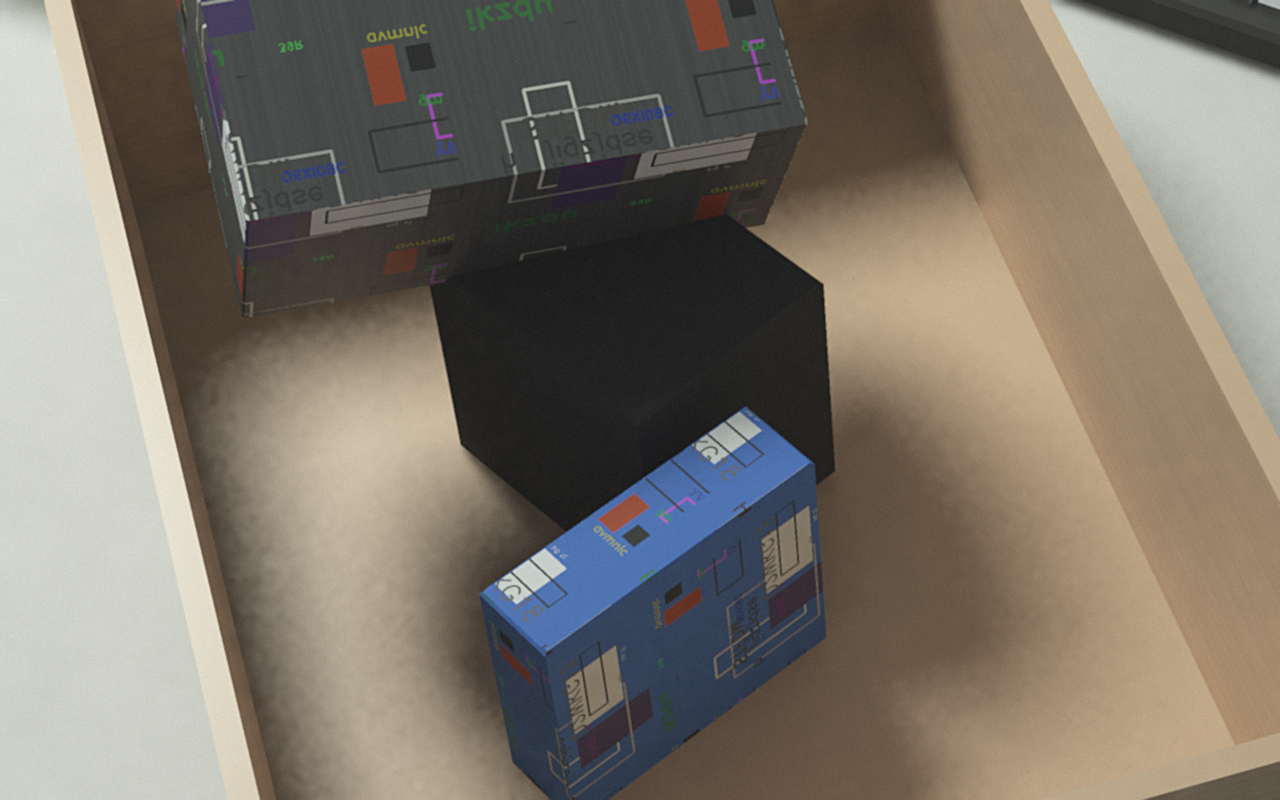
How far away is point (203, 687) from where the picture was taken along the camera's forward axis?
2.546 feet

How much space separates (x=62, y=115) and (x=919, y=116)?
0.27 m

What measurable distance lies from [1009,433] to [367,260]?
198 mm

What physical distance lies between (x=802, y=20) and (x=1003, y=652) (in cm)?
24.7

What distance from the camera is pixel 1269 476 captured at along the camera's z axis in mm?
790

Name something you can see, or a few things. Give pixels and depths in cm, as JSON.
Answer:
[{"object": "box", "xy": [658, 611], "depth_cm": 84.7}]

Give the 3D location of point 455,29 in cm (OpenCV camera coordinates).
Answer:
(-4.7, -9.5, 85.9)

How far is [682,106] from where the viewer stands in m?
0.86

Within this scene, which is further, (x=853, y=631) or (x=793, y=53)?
(x=793, y=53)

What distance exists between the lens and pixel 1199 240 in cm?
100.1

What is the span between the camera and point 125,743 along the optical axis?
36.02 inches

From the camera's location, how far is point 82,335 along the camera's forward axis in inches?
39.92

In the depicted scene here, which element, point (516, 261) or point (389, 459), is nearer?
point (516, 261)

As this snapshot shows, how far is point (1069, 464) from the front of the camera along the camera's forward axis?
37.26 inches

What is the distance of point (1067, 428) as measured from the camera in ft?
3.13

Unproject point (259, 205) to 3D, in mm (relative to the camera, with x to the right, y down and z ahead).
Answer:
(-95, -48, 835)

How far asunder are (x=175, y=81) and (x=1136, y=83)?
29.7cm
